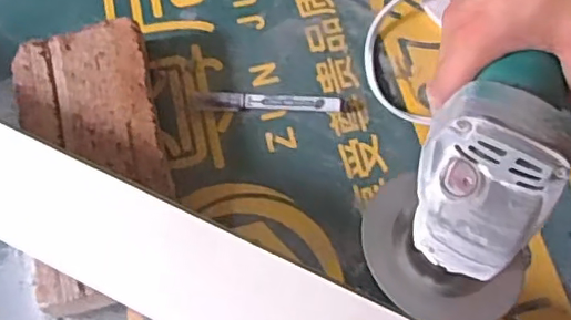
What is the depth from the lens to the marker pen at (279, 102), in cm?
54.6
